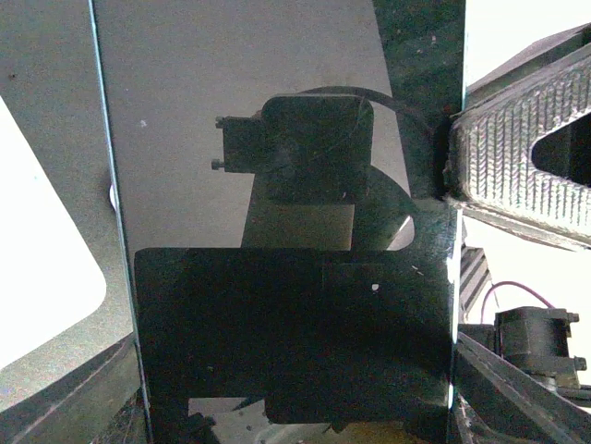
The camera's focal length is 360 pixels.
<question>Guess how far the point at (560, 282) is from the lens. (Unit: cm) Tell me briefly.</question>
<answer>Somewhere near 65.0 centimetres.</answer>
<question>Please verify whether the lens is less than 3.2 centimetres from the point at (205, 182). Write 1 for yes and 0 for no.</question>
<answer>0</answer>
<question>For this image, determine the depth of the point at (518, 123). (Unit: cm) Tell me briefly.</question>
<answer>It's roughly 6.6 centimetres from the lens.</answer>
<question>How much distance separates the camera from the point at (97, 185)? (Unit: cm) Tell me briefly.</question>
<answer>Looks like 19.5 centimetres.</answer>
